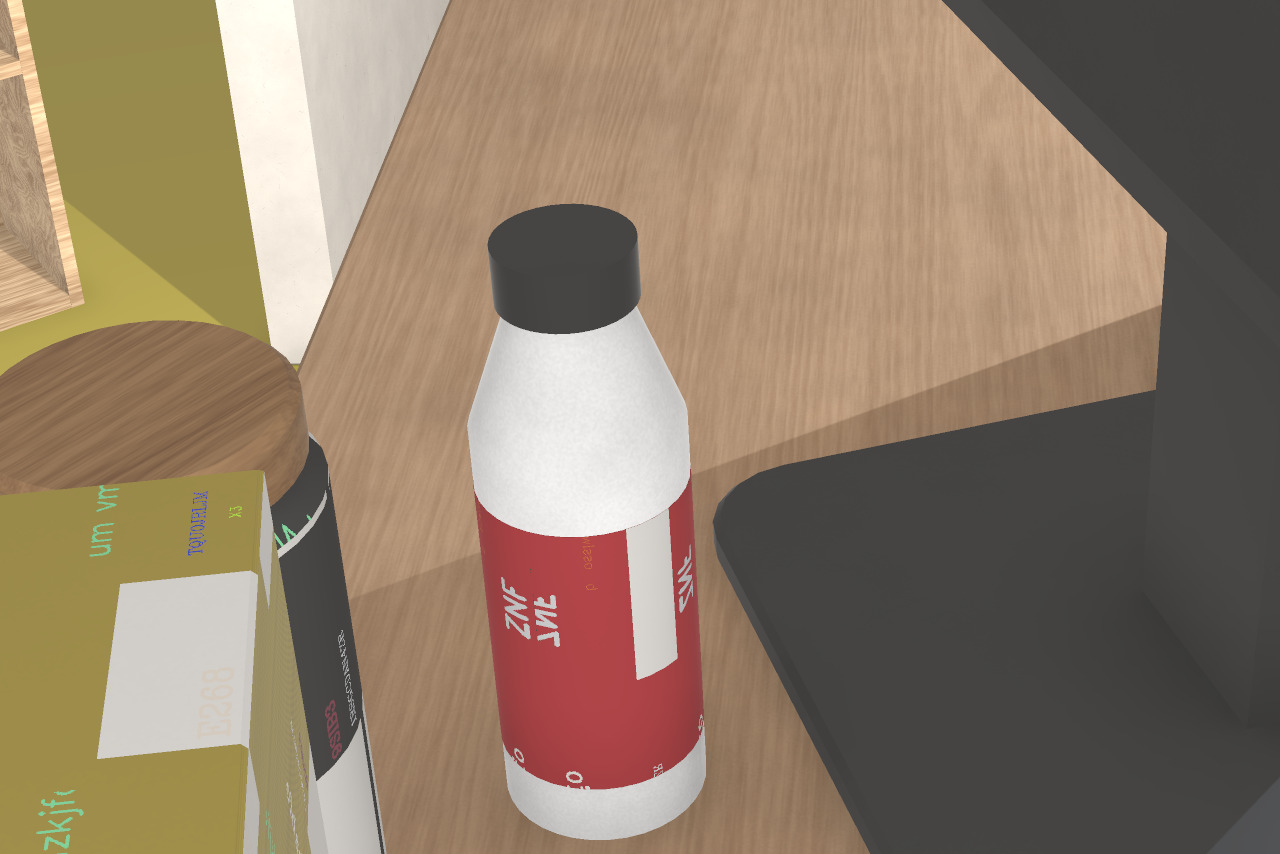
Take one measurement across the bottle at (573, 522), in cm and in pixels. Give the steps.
Physical span ≈ 4.5 cm
Edges: (479, 532), (692, 510)
Span in the image = sqrt((692 - 479)^2 + (532 - 510)^2) = 214 px
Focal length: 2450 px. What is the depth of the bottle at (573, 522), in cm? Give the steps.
Distance = focal length * physical span / span in the image = 2450 * 4.5 / 214 = 51.5 cm
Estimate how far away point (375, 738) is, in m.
0.579
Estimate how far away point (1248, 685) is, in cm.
54.5
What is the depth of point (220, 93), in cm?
294.9
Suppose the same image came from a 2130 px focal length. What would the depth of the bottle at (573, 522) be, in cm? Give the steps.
Distance = focal length * physical span / span in the image = 2130 * 4.5 / 214 = 44.8 cm
